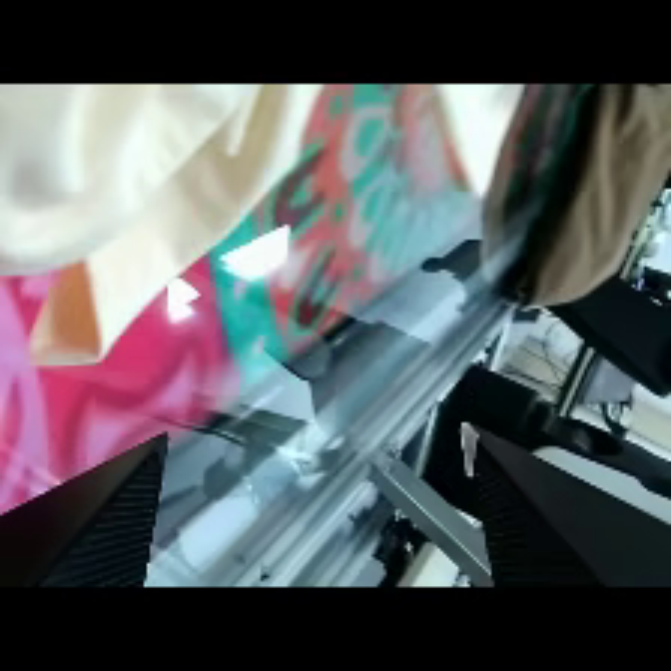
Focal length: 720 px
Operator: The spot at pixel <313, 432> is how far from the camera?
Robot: Approximately 0.456 metres.
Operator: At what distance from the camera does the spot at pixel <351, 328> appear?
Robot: Approximately 0.517 metres.
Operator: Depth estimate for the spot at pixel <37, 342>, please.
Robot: Approximately 0.280 metres.
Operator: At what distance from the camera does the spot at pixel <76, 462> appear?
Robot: Approximately 0.331 metres.
